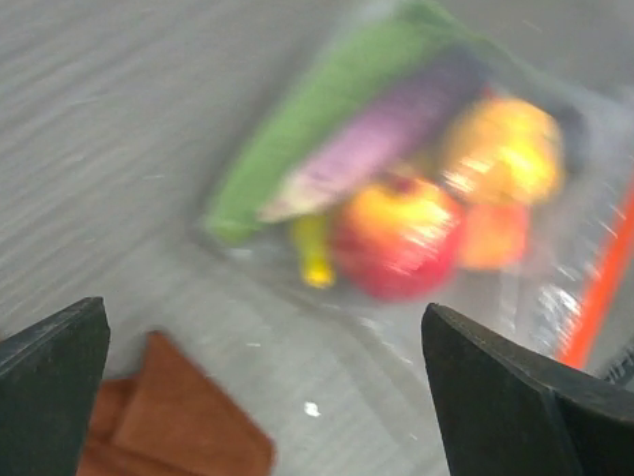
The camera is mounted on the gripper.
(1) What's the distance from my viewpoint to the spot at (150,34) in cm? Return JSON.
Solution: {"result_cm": 37.5}
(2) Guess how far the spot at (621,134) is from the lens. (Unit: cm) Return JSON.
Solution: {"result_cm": 45.7}
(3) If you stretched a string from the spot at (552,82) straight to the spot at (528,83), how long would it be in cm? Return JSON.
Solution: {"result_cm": 2.3}
